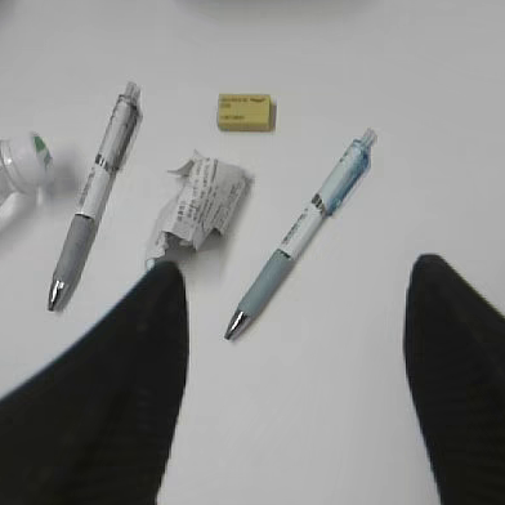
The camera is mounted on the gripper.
In a horizontally mirrored copy of this shot, the eraser sits on which side of the grey pen at (125, 120), left or right?
Left
If you trim the photo inward from its left edge, which gets cut off first, the blue-clip pen at (354, 162) or the eraser?
The eraser
In a left-to-right scan of the image, is the grey pen at (125, 120) met after or before the midpoint?
Before
Sorting detections by x descending, would the blue-clip pen at (354, 162) come after or before an object sitting exactly at the image centre?
Before
